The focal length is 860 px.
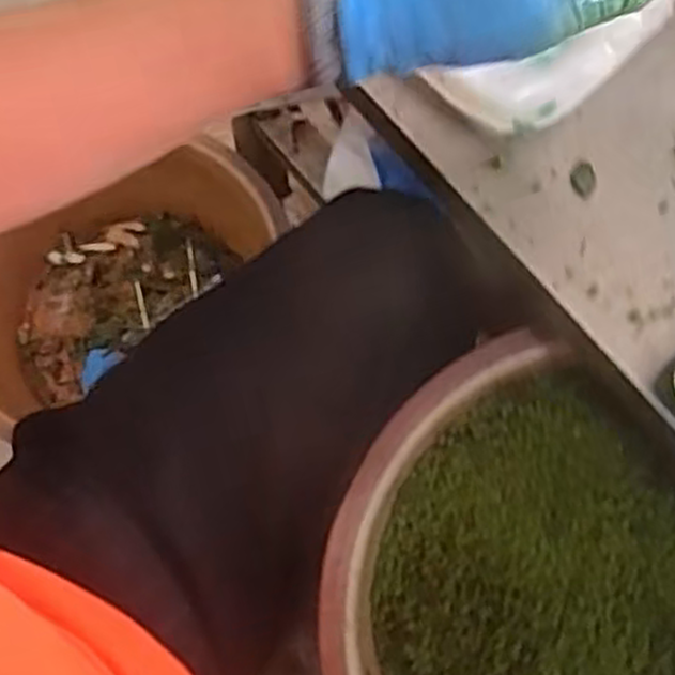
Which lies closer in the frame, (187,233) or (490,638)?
(490,638)

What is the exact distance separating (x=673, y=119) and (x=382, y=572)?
0.316m

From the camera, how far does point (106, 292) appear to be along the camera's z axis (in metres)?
0.932

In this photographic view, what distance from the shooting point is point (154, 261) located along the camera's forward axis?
3.117 feet

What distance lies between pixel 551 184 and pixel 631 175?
0.045 metres

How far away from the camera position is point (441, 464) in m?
0.538

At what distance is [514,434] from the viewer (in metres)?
0.532

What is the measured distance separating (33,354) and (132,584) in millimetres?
531

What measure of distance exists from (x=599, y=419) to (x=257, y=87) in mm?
310

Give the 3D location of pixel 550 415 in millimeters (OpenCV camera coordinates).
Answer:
(130, 49, 531)

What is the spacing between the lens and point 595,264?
0.463 metres

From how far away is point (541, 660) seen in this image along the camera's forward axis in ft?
1.765

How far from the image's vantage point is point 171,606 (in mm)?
449

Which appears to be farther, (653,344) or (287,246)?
(287,246)

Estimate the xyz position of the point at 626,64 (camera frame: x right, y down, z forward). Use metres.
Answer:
(0.163, -0.153, 0.505)

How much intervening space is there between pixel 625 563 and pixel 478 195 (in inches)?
9.53

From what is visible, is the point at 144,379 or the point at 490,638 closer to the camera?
the point at 144,379

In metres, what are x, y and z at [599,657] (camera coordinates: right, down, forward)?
(0.167, 0.205, 0.540)

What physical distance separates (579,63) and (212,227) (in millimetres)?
538

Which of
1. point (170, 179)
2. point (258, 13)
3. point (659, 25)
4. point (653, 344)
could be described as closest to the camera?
point (258, 13)

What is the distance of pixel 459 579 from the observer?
53.7cm

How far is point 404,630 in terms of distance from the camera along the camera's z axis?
0.525 m

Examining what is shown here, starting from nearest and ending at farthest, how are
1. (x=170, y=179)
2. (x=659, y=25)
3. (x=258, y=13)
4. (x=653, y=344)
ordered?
(x=258, y=13) < (x=653, y=344) < (x=659, y=25) < (x=170, y=179)
